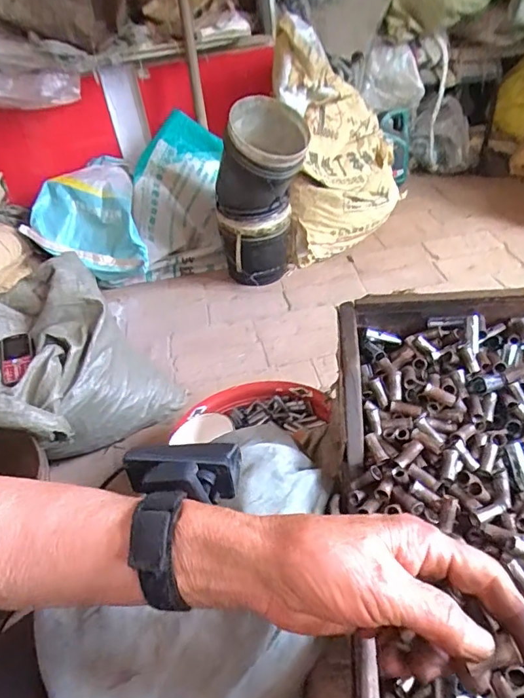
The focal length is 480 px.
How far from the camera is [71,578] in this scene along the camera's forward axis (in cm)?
26.7

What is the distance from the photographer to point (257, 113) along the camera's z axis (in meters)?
1.332

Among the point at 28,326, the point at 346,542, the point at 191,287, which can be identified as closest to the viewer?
the point at 346,542

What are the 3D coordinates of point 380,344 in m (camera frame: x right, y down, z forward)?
(0.117, -0.004, 0.471)

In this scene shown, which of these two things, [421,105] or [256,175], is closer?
[256,175]

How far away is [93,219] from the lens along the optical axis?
143.5cm

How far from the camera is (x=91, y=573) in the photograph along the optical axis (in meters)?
0.265

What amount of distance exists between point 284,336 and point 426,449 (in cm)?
93.5

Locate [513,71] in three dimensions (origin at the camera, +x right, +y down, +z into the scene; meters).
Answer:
(0.996, -1.099, 1.897)

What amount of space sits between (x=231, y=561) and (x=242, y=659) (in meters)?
0.107

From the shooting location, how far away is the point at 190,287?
155.7 centimetres

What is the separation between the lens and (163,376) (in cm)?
110.1

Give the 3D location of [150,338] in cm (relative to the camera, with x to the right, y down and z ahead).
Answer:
(-31.6, -2.9, 136.5)

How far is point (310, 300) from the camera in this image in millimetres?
1423

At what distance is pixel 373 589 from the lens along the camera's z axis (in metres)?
0.219

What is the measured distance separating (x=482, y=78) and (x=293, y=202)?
1.056 meters

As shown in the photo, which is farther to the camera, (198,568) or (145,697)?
(145,697)

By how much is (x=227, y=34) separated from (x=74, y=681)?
1.732 meters

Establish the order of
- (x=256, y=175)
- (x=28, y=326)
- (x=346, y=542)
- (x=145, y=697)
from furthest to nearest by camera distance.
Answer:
(x=256, y=175)
(x=28, y=326)
(x=145, y=697)
(x=346, y=542)

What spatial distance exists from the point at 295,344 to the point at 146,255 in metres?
0.523

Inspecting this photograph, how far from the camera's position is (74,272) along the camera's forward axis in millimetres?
921

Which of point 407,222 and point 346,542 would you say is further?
point 407,222
